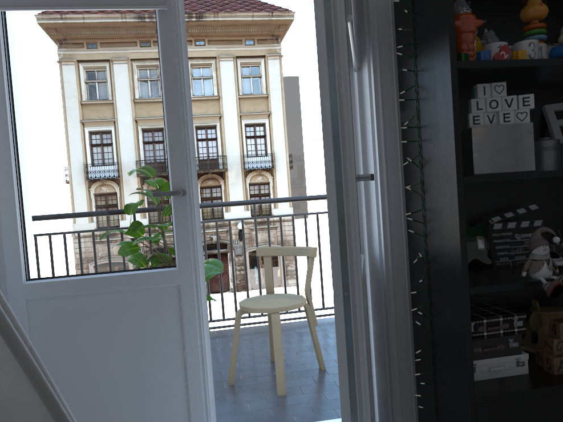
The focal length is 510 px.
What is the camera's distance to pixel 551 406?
1.42 metres

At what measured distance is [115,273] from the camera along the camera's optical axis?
1.72 meters

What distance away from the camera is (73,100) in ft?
5.53

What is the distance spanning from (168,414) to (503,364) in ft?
3.65

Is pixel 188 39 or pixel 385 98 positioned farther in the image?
pixel 188 39

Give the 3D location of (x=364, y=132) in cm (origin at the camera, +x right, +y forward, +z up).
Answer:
(29, 178, 28)

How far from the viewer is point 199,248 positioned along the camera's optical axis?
1800 millimetres

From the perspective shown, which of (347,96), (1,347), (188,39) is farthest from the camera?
(188,39)

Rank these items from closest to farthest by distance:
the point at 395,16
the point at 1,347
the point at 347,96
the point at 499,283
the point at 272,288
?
1. the point at 1,347
2. the point at 347,96
3. the point at 499,283
4. the point at 395,16
5. the point at 272,288

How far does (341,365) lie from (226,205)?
2.63m

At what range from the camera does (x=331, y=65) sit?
4.11 feet

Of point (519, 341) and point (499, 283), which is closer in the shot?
point (499, 283)

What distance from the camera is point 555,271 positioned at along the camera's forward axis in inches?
56.6

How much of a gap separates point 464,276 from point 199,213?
912 millimetres

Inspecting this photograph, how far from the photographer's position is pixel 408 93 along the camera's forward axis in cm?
161

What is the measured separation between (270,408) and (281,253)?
0.94 meters

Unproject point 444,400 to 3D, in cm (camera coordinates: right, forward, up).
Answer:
(49, 152, -57)

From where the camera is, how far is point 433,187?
149cm

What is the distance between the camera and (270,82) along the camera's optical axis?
24.1 meters

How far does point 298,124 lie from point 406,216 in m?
44.2

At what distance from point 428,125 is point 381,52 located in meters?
0.35

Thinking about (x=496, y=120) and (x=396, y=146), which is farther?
(x=396, y=146)

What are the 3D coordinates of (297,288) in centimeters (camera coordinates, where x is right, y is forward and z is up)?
(12, 395, -61)
